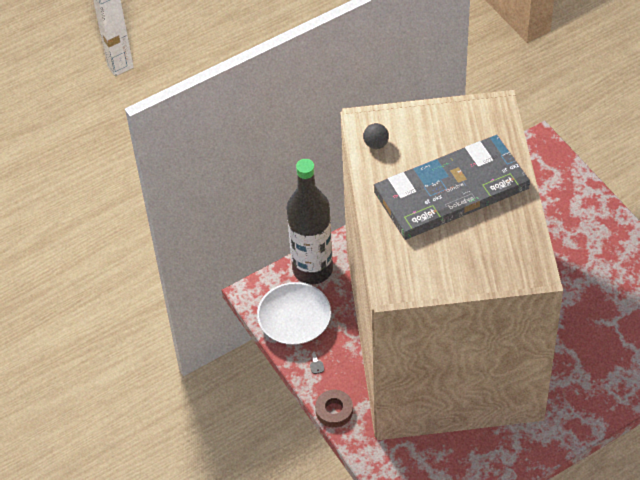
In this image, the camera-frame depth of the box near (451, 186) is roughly 2.56 m.
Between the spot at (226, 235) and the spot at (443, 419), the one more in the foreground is the spot at (443, 419).
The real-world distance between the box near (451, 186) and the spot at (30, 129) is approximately 1.82 m.
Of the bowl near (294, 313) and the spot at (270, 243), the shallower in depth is the bowl near (294, 313).
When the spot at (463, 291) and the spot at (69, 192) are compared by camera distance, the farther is the spot at (69, 192).
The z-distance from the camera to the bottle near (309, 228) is 2.83 m.
